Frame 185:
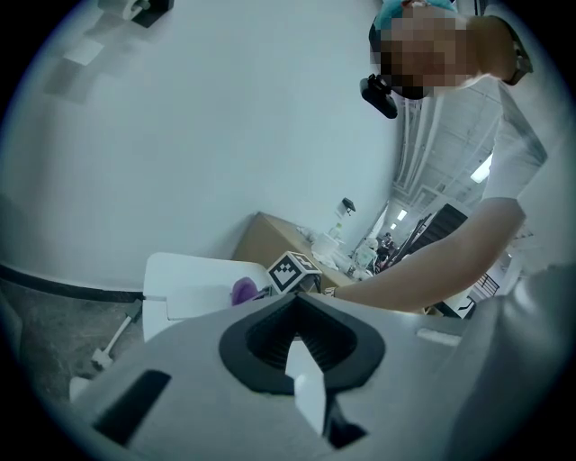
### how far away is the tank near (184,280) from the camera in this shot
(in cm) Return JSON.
{"estimate_cm": 27}

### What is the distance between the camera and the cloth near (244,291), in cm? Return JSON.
{"estimate_cm": 30}

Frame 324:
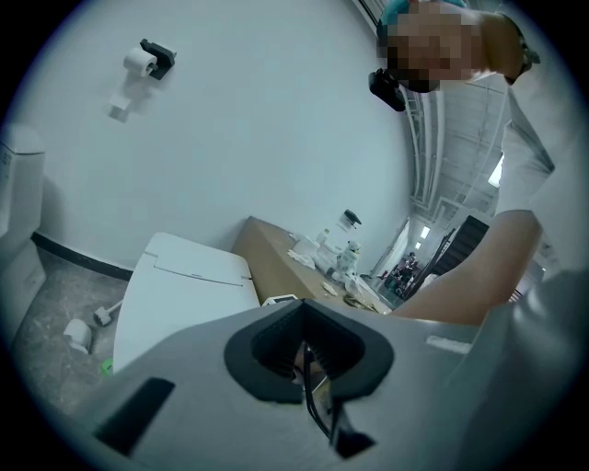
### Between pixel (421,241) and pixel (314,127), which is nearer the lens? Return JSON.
{"estimate": "pixel (314,127)"}

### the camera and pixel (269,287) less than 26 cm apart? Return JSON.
{"estimate": false}

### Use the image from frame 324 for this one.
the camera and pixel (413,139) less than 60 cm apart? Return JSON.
{"estimate": false}

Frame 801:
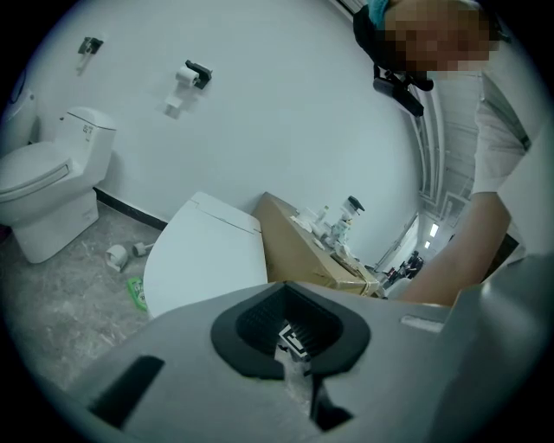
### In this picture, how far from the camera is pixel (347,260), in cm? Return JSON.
{"estimate_cm": 65}

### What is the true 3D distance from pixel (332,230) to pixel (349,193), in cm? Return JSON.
{"estimate_cm": 80}

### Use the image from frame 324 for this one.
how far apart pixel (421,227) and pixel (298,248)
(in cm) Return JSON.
{"estimate_cm": 471}

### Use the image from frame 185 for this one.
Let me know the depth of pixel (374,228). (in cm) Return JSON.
{"estimate_cm": 383}

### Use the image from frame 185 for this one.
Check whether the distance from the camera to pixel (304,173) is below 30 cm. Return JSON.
{"estimate": false}

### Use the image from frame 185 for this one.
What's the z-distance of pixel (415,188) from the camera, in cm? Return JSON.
{"estimate_cm": 237}

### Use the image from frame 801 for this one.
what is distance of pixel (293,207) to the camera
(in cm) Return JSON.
{"estimate_cm": 117}

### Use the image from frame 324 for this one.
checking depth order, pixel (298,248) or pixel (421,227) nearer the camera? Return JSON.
{"estimate": "pixel (298,248)"}

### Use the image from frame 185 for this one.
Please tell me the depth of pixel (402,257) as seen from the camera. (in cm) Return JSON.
{"estimate_cm": 351}

